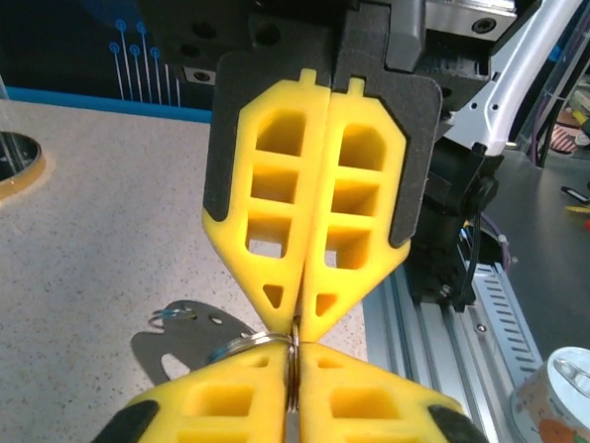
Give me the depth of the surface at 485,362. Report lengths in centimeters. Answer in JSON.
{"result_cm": 37.0}
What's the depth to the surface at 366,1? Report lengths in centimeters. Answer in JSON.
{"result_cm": 8.7}
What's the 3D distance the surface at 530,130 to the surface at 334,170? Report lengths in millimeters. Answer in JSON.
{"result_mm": 751}
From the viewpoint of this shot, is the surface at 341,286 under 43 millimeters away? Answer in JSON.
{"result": false}
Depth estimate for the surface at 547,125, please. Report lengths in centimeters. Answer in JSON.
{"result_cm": 67.7}
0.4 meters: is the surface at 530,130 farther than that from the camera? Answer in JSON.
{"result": true}
